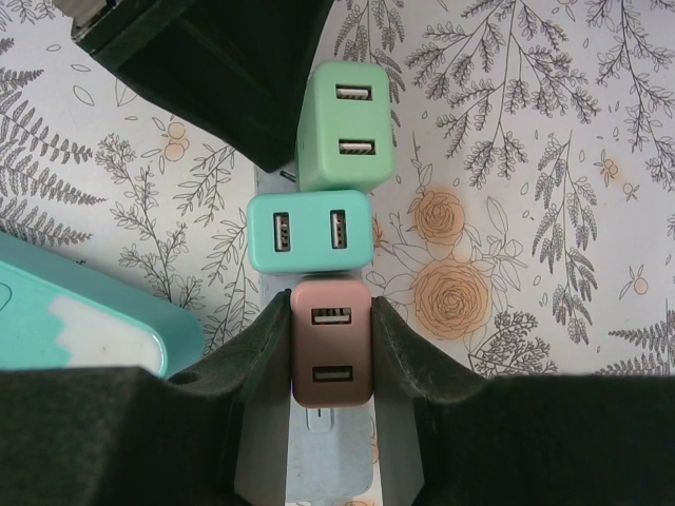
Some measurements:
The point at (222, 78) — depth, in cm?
About 12.7cm from the camera.

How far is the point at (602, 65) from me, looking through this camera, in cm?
It's 22.2cm away.

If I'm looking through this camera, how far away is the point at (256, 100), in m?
Looks like 0.139m.

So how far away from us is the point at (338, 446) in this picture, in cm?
Maybe 17.3cm.

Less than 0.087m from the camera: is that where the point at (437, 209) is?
nope

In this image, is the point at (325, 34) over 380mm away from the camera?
nope

